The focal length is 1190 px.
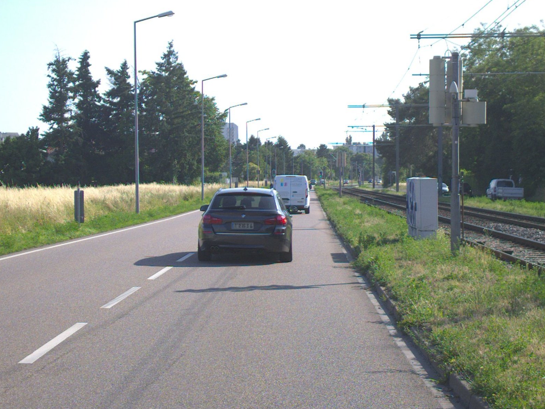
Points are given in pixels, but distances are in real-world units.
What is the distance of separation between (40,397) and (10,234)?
73.0ft

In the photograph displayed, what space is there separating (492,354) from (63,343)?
4276 mm

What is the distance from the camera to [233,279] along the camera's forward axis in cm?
1948

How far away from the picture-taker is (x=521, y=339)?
9.48 meters

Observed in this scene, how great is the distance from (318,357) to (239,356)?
0.72 metres

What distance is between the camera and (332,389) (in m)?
9.17

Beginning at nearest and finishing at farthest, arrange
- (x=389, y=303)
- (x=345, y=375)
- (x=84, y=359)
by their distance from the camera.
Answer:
(x=345, y=375) → (x=84, y=359) → (x=389, y=303)

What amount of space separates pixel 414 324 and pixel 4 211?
21.0m

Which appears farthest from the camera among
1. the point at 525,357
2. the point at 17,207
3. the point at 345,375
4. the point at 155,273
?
the point at 17,207

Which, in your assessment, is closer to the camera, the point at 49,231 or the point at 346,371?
the point at 346,371

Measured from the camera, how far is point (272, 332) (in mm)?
12634

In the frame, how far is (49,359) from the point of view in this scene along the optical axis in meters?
10.5

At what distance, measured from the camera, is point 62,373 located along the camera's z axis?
974 centimetres

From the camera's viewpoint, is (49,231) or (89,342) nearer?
(89,342)

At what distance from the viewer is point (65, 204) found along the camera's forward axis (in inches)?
1624

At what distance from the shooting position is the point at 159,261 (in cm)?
2397

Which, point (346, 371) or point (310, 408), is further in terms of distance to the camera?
point (346, 371)

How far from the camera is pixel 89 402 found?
846 centimetres

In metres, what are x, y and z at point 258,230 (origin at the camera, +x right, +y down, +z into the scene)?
(-0.26, 0.48, 21.99)

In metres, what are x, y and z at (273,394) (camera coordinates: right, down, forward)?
(0.01, 1.41, 8.88)

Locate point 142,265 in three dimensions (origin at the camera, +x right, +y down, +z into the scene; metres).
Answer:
(-2.49, 1.15, 22.65)

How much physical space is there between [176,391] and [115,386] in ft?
1.55

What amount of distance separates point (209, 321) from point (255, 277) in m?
6.58
